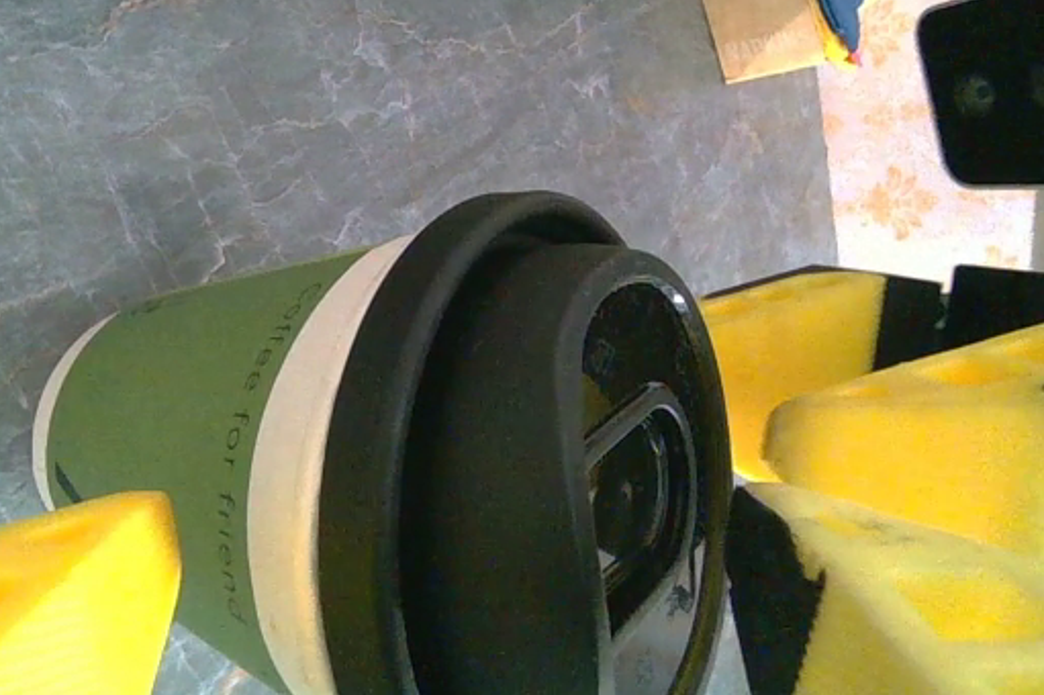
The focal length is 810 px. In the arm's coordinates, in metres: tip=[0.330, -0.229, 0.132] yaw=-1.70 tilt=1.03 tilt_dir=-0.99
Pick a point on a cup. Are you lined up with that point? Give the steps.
Cup: at (436, 448)
Where the gripper would land if lowered straight down: (447, 528)
Offset right in the image: about -0.005 m
Offset up in the image: about 0.009 m
Image right, in the arm's axes = (cos(yaw), sin(yaw)) = (cos(-1.70), sin(-1.70)) = (-0.129, -0.992)
Image up, in the arm's axes = (-sin(yaw), cos(yaw)) = (0.992, -0.129)
Move = offset right * image right + offset up * image up = -0.005 * (-0.129, -0.992) + 0.009 * (0.992, -0.129) = (0.010, 0.004) m
New position = tip + move = (0.330, -0.229) + (0.010, 0.004) = (0.340, -0.225) m
Length of the move = sqrt(0.010^2 + 0.004^2) = 0.011 m
Lined up (within 0.02 m)? 0.011 < 0.02, so yes
